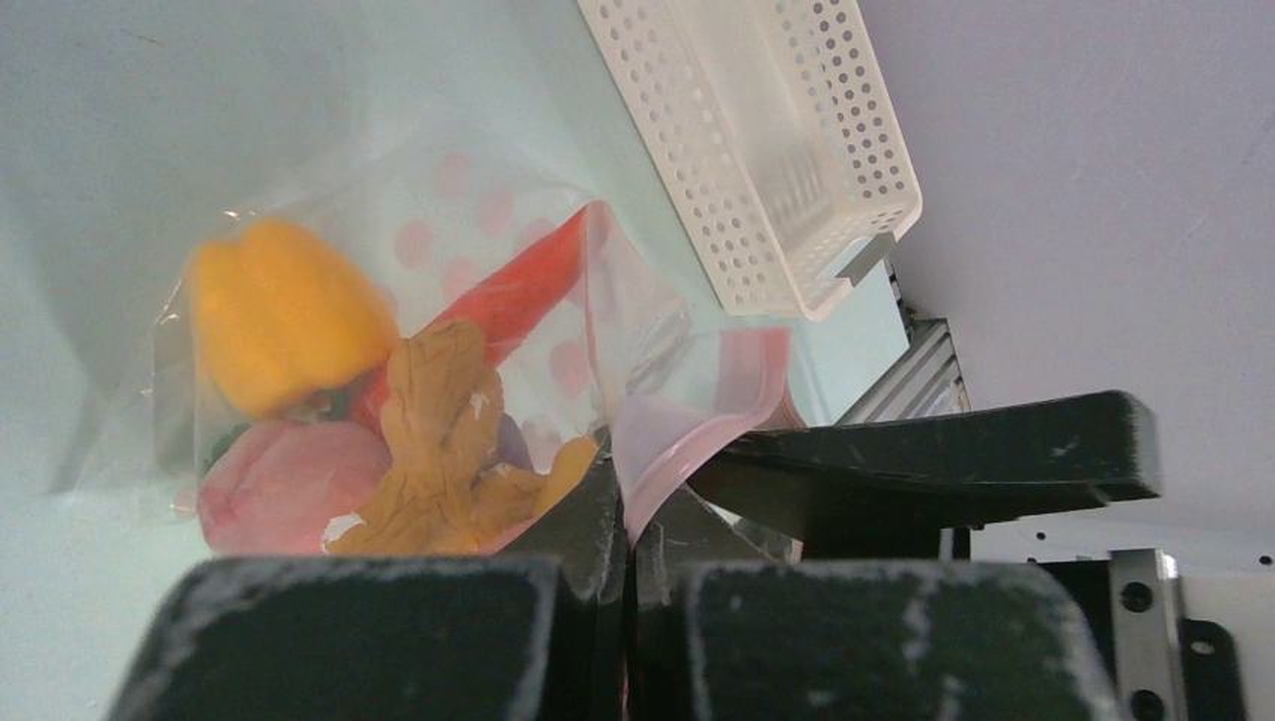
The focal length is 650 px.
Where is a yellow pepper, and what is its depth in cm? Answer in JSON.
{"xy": [277, 316], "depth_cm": 28.1}
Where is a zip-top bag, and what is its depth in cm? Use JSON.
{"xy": [498, 197], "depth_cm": 40.2}
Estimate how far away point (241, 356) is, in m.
0.281
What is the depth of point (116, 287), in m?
0.282
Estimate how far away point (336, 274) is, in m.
0.294
